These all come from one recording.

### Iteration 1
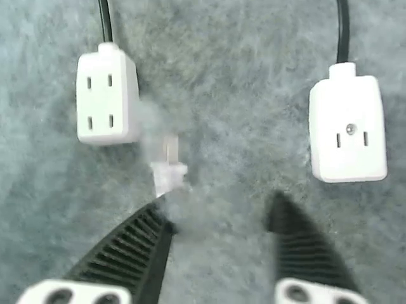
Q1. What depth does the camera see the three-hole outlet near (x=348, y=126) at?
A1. 0.133 m.


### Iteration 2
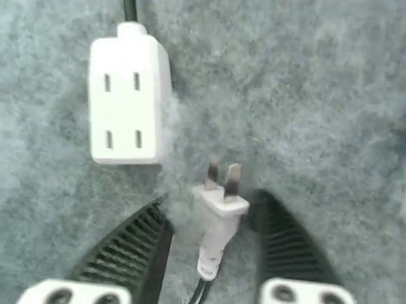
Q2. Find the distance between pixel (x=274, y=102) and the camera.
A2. 0.121 m.

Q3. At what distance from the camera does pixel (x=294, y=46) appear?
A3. 0.119 m.

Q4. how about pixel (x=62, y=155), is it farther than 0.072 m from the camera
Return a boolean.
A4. True

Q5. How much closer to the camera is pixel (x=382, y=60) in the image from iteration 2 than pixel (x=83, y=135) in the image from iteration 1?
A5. 0.040 m.

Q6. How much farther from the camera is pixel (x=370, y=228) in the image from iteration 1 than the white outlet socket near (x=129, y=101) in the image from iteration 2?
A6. 0.035 m.

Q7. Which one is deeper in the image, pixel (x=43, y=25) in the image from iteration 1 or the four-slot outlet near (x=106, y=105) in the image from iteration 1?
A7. Pixel (x=43, y=25) in the image from iteration 1.

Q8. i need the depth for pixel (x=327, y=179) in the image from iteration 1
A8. 0.134 m.

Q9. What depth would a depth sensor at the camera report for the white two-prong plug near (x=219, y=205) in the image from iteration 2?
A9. 0.109 m.

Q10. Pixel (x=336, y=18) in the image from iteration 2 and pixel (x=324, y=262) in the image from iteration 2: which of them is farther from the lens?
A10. Pixel (x=336, y=18) in the image from iteration 2.

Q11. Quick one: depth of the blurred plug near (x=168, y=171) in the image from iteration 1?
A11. 0.164 m.

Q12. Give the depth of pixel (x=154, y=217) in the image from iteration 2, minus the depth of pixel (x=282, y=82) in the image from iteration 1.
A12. -0.047 m.

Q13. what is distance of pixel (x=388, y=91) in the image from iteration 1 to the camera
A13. 0.149 m.

